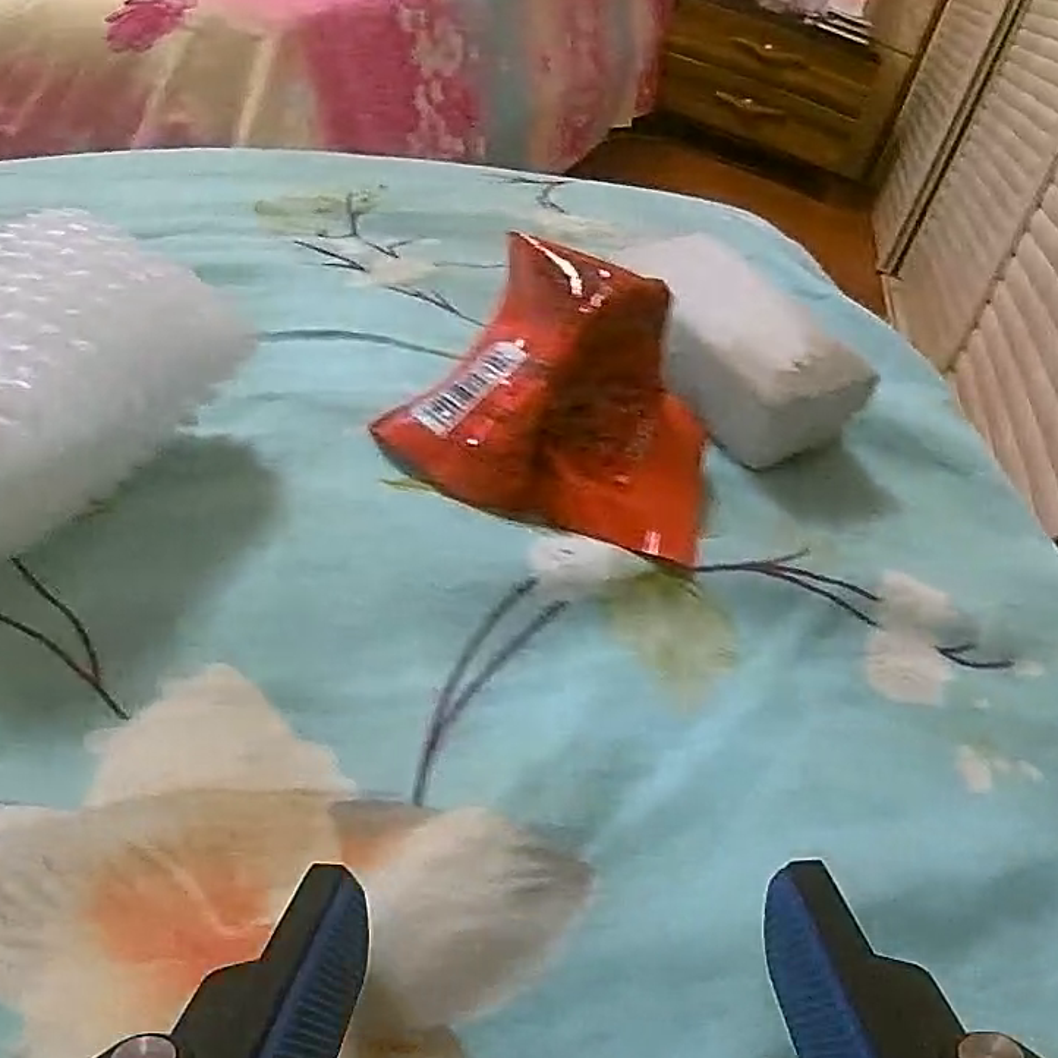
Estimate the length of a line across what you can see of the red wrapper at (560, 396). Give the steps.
Real span: about 6.4 cm
Opposite edges: (525, 516), (601, 259)
Span in pixels = sqrt((601 - 525)^2 + (516 - 259)^2) = 268 px
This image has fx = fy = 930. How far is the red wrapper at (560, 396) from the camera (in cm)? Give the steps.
Depth = focal length * real span / span in pixels = 930 * 6.4 / 268 = 22.2 cm
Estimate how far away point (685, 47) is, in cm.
171.9
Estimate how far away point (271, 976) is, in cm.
9.1
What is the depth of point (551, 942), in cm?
15.1
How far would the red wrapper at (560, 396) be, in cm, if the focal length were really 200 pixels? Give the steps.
Depth = focal length * real span / span in pixels = 200 * 6.4 / 268 = 4.8 cm
